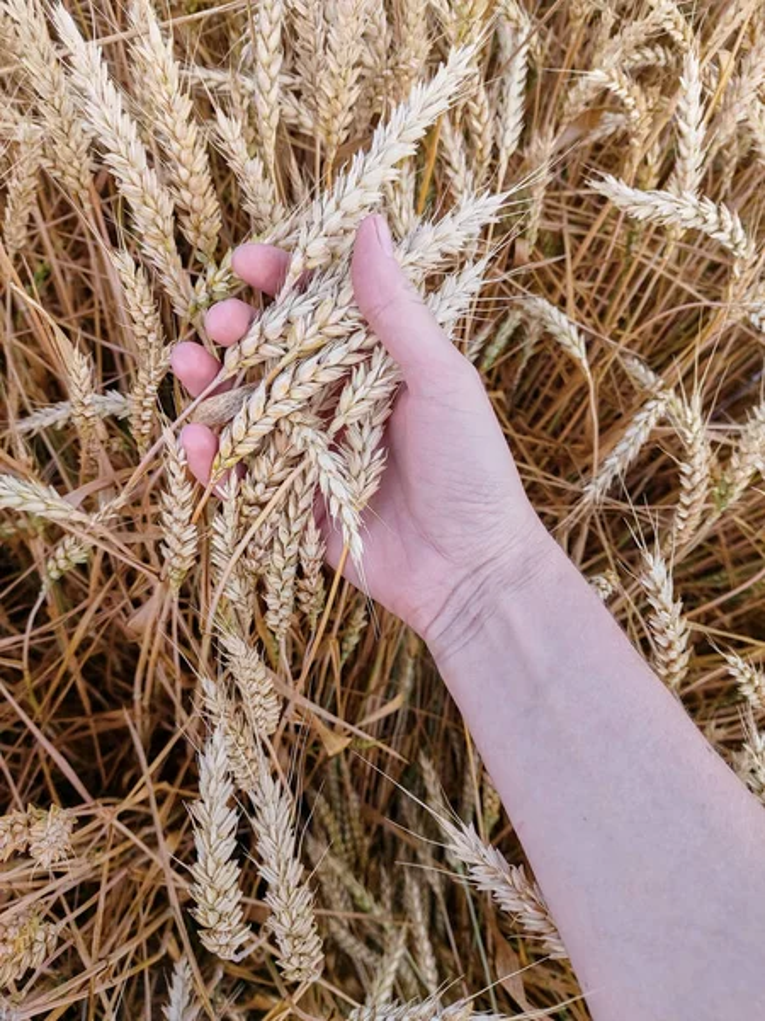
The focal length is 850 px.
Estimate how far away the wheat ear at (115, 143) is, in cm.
28.7
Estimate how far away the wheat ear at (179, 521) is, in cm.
31.2
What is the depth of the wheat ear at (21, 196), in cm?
34.6
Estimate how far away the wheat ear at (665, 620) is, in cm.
35.7
